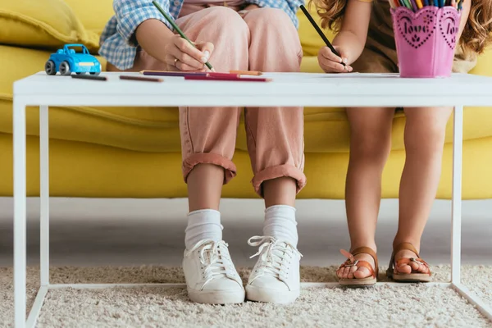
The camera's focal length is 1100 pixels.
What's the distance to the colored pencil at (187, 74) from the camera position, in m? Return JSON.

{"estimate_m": 1.85}

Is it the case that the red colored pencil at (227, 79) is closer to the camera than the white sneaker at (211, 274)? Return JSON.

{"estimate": true}

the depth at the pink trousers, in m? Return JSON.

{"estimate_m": 2.16}

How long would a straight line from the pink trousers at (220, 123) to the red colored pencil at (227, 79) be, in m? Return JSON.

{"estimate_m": 0.37}

